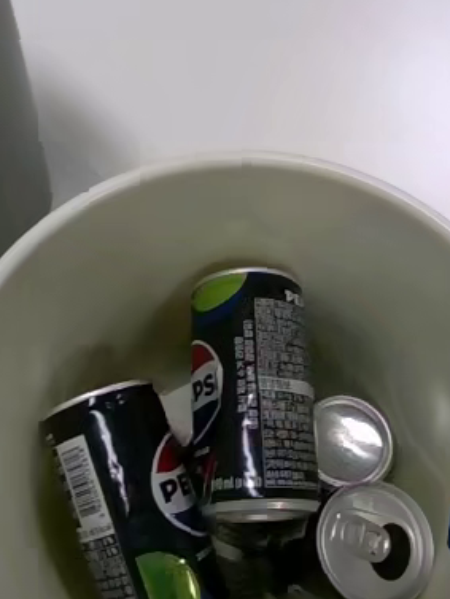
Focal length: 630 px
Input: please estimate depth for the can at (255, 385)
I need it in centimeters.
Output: That's 25.0 cm.
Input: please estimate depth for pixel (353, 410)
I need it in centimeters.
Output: That's 32.0 cm.
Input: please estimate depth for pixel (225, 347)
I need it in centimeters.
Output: That's 26.0 cm.
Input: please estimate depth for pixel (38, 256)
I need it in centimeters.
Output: That's 21.9 cm.
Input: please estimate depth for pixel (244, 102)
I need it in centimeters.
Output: That's 51.9 cm.
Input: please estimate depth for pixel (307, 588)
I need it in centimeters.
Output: That's 26.3 cm.
